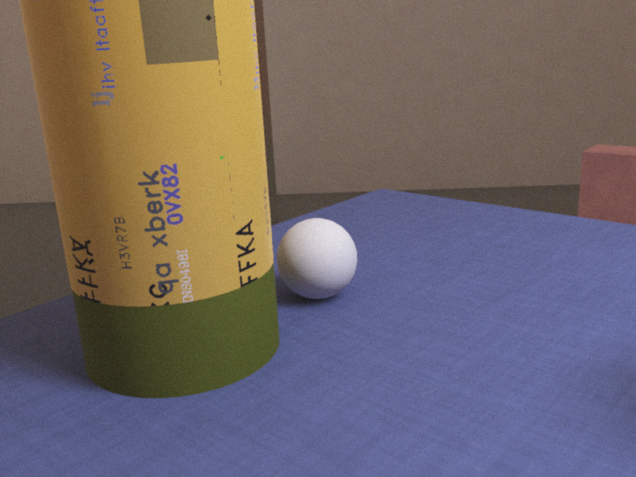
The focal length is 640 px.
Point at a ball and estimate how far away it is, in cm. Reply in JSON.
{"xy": [316, 258], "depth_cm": 32.1}
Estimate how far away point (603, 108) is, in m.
3.372
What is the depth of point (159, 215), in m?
0.234
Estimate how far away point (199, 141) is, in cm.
23.3
